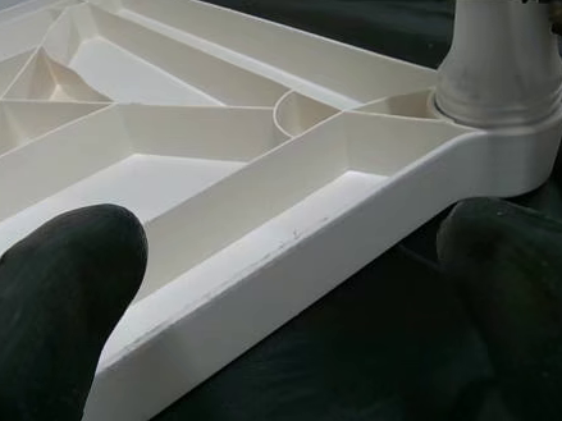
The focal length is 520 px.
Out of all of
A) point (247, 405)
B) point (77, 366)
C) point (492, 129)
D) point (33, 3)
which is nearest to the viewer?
point (77, 366)

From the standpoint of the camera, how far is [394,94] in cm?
26.1

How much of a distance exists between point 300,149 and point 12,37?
37.6 cm

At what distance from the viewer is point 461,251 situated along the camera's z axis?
3.73 inches

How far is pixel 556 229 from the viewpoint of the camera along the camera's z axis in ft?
0.255

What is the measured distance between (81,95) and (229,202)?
7.94 inches

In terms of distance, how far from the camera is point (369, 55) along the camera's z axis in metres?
0.267

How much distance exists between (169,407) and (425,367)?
0.084 metres

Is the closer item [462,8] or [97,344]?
[97,344]

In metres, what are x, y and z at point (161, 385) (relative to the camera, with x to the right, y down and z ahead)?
(-0.038, 0.056, 0.165)

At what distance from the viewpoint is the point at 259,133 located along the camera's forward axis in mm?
259

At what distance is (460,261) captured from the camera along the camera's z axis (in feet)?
0.314

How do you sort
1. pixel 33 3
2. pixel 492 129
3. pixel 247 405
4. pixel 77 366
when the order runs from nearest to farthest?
pixel 77 366, pixel 247 405, pixel 492 129, pixel 33 3

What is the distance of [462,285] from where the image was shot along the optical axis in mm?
96

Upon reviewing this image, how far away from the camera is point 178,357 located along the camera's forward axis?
0.539 ft

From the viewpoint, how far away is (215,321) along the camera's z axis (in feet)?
0.549

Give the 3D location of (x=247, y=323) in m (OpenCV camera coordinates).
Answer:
(-0.011, 0.038, 0.176)

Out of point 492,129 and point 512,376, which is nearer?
point 512,376

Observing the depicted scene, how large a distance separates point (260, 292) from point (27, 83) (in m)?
0.267

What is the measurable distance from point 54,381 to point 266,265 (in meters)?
0.109

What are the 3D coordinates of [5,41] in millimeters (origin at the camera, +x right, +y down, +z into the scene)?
(-255, -156, 459)

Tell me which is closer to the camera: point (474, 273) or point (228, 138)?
point (474, 273)

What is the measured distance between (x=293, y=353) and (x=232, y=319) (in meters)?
0.025
